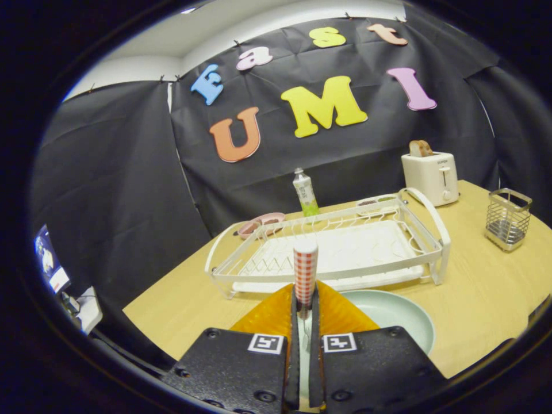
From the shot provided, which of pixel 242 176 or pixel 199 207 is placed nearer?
pixel 242 176

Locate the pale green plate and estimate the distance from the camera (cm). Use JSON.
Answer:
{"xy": [393, 317], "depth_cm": 15.4}

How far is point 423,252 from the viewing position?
0.782ft

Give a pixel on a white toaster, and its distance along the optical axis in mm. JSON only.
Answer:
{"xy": [430, 175], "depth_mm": 371}

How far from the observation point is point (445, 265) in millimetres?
157

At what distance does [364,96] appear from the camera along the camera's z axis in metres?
0.627

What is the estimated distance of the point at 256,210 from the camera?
96.7cm

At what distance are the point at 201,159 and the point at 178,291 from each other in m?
0.828

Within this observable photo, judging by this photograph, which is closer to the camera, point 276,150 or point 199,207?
point 276,150

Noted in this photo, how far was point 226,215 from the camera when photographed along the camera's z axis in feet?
3.436

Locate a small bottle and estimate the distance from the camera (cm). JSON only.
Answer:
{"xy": [304, 192], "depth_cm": 60.0}

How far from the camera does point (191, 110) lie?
0.929m

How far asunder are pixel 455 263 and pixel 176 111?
152.6cm

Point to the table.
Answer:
(485,293)

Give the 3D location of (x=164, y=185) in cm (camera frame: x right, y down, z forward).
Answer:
(-63.8, -14.0, 89.7)

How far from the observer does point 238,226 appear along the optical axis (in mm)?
950

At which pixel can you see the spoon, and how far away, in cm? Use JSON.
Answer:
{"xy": [306, 272], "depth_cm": 9.6}

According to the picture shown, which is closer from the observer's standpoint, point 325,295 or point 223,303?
point 325,295

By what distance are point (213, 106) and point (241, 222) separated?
793 mm

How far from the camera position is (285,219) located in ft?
2.593

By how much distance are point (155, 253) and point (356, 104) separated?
1281 millimetres

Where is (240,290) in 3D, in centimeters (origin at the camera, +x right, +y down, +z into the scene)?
(-7.6, 18.7, 32.8)

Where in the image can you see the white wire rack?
[329, 250]
